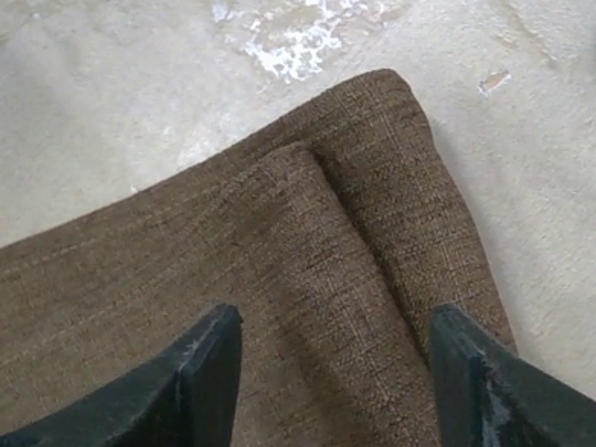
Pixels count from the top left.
<question>I want to know how far the spot at pixel 473,112 is from the camera. Give it in metres. No need to be exact. Reply in plain English.</question>
<answer>The depth is 0.19 m.</answer>
<question>I want to know how far the spot at pixel 538,278 is from the camera. Give it in metres. No need to be exact. Reply in plain English.</question>
<answer>The depth is 0.18 m.</answer>
<question>I want to know how far the spot at pixel 101,3 is from the camera. Give it in metres. No need to be exact. Reply in plain English.</question>
<answer>The depth is 0.21 m.</answer>
